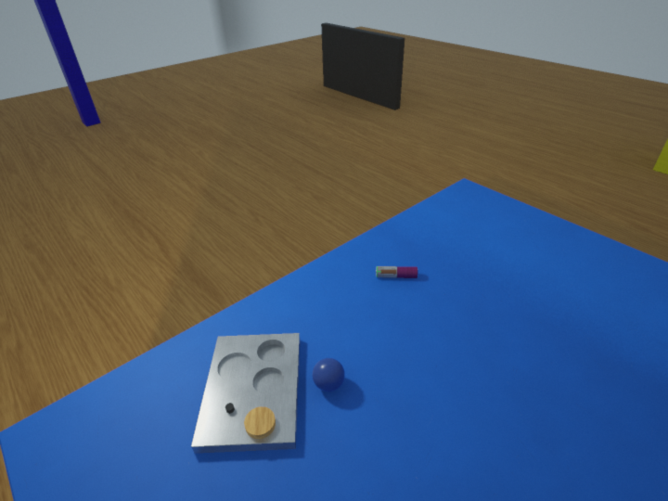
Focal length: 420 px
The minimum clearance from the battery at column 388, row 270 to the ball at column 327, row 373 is 18.8 cm.
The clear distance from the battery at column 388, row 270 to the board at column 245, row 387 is 16.7 cm.
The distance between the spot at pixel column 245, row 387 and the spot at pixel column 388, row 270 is 28.5 cm.
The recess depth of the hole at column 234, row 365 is 0.5 cm.
